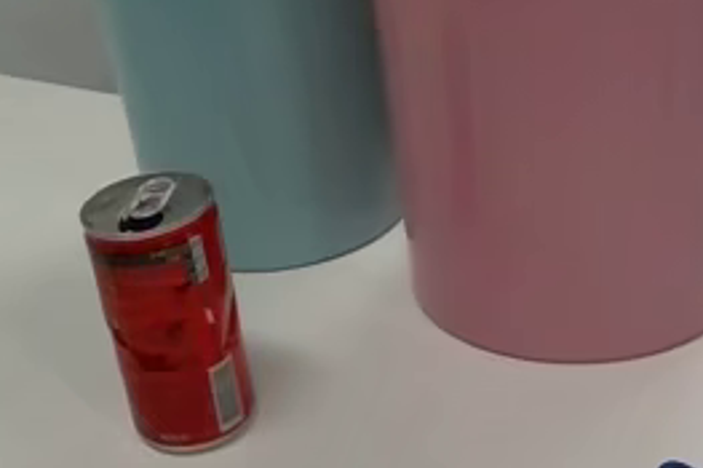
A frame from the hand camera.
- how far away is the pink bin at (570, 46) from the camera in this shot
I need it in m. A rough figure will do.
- 0.37 metres
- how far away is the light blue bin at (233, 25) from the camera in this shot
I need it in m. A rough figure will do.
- 0.49 metres
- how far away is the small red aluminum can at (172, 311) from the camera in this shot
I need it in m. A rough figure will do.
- 0.39 metres
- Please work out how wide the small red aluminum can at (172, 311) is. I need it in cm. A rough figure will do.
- 5 centimetres
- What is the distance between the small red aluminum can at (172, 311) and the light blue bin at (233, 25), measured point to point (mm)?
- 155 millimetres
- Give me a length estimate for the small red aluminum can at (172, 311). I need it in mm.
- 112 millimetres
